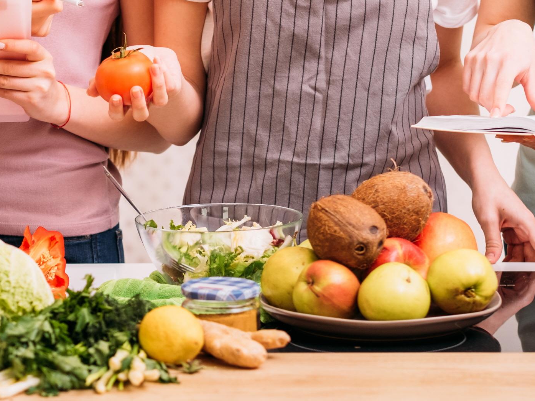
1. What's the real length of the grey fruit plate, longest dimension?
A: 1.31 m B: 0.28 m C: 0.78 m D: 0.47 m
B
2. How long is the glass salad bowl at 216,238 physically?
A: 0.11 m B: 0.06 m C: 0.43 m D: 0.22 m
D
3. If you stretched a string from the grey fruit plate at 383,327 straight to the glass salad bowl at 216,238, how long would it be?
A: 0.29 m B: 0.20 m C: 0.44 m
A
